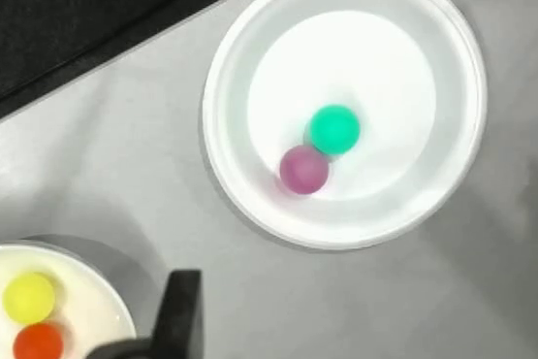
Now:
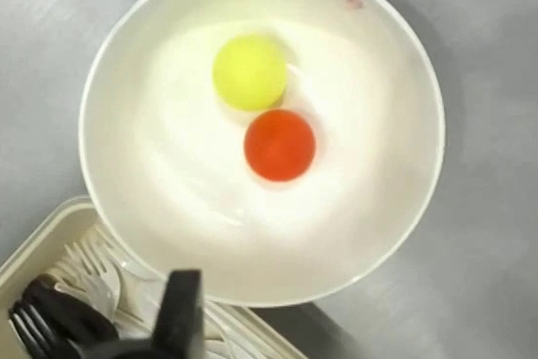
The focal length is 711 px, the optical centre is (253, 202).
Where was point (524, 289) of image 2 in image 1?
out of view
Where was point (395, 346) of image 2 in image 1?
out of view
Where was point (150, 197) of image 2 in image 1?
out of view
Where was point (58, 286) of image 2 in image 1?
out of view
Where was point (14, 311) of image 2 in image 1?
out of view
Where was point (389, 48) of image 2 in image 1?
[117, 311]
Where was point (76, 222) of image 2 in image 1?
out of view
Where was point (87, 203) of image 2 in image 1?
out of view
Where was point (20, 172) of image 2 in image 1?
out of view
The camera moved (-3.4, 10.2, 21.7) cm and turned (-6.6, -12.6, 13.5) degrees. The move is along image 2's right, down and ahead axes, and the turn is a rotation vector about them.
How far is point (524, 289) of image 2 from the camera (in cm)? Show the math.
Same point in image 1: out of view, so can't triangulate
Depth ≈ 45.0 cm
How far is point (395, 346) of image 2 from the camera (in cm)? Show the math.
Same point in image 1: out of view, so can't triangulate
Depth ≈ 46.8 cm
